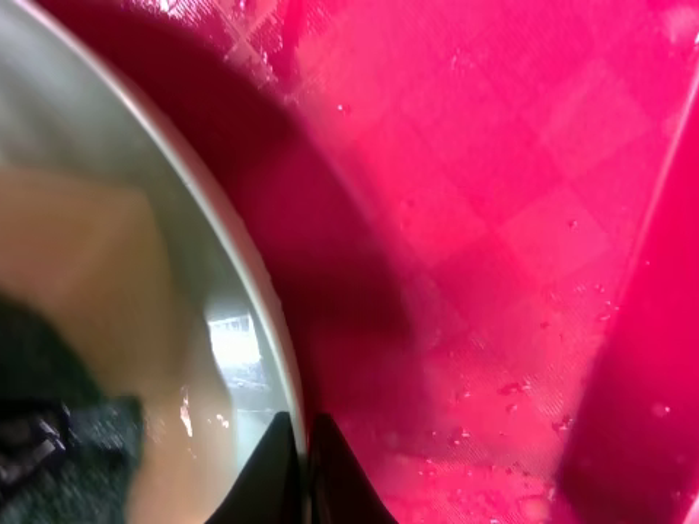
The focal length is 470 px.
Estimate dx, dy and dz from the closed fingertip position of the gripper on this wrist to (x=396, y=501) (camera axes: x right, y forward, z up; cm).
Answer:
(1.9, 0.7, -1.6)

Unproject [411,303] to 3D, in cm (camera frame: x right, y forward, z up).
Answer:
(1.1, 8.6, -0.7)

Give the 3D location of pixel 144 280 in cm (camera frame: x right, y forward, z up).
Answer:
(-4.1, 9.1, -0.4)

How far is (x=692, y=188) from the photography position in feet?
0.22

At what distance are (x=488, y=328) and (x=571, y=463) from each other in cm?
2.9

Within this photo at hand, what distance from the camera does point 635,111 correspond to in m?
0.07

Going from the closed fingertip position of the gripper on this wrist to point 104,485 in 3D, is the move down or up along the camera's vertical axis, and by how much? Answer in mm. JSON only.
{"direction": "down", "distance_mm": 19}

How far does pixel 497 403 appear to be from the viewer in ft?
0.29

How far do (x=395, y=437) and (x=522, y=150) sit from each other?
0.193ft

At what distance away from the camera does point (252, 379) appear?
0.10 meters

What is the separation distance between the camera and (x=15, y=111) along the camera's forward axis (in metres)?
0.09

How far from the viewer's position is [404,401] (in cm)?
9.3

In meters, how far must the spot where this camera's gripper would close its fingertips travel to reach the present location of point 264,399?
0.01

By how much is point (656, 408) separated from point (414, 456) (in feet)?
0.14

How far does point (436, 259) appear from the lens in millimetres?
82

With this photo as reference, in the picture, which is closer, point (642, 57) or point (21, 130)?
point (642, 57)

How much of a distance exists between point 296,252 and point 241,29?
0.04 metres

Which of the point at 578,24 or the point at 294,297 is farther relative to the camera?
the point at 294,297

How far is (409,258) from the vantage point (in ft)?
0.27

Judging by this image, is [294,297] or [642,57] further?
[294,297]

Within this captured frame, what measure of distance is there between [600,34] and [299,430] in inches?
3.18

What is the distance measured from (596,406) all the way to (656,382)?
0.01 meters

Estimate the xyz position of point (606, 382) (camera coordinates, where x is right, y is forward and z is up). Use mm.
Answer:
(41, 81, -20)

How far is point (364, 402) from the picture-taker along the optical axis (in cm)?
9.5

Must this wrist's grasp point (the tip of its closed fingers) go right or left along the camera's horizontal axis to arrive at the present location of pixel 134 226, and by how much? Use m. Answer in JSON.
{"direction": "left", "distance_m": 0.032}
